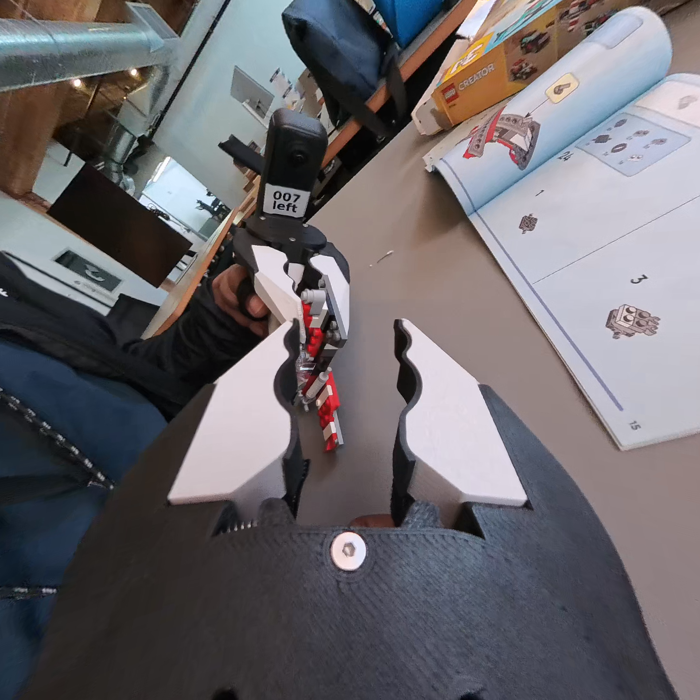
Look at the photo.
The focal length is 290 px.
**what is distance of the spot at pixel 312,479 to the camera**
~20.8 centimeters.

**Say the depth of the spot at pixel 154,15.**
~414.6 centimeters.

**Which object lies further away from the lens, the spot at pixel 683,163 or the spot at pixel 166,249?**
The spot at pixel 166,249.

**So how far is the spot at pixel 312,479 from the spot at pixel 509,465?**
~16.6 centimeters.

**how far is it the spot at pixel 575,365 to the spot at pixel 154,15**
~683.2 centimeters.

